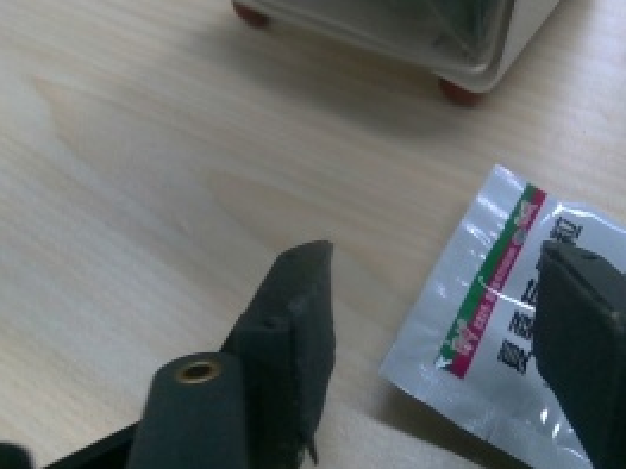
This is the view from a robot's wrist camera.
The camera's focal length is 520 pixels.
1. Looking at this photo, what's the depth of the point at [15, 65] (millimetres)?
208
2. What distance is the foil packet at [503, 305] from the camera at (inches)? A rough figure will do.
5
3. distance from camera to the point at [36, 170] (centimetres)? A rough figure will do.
17
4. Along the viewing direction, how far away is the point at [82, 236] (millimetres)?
155
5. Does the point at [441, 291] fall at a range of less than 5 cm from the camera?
nope
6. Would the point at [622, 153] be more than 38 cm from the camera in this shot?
nope
